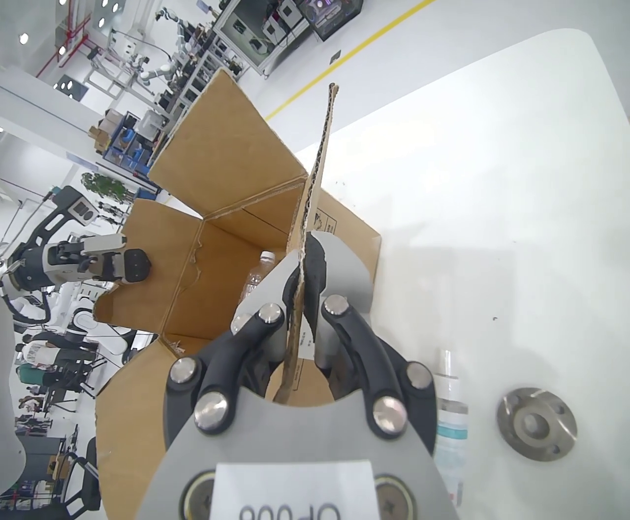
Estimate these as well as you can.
Input: Distance from camera to the spot at column 95, row 35: does it exceed 1000 cm?
Output: No.
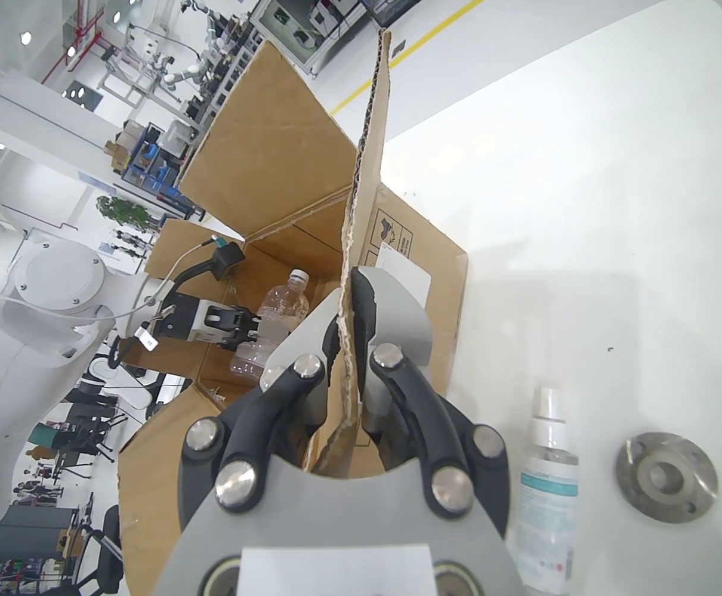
Input: Distance from camera to the spot at column 123, row 235: does it exceed 380 cm?
Output: Yes.
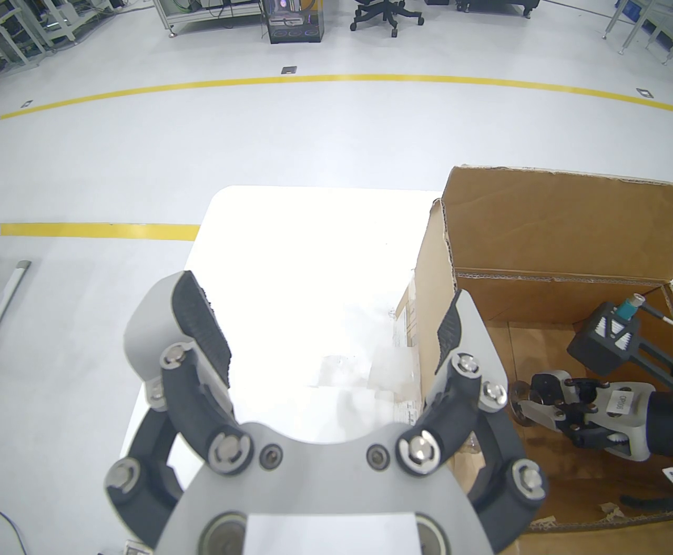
Input: Distance from camera to the spot at column 156, row 25: does it exceed 100 cm?
Output: Yes.
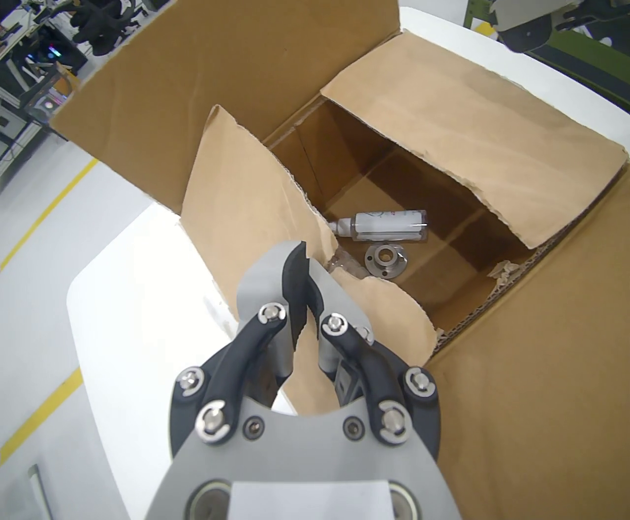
Input: Distance from camera to the spot at column 524, row 336: does it exceed 18 cm?
Output: No.
